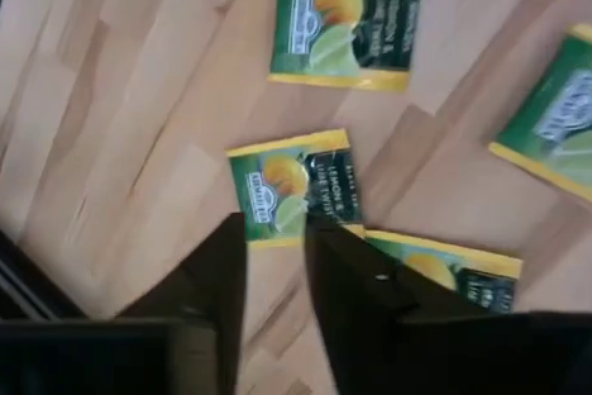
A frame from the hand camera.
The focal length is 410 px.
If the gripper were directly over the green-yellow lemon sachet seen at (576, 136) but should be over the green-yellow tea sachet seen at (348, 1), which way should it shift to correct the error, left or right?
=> Left.
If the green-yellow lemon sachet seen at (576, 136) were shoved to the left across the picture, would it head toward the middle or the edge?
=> The middle.
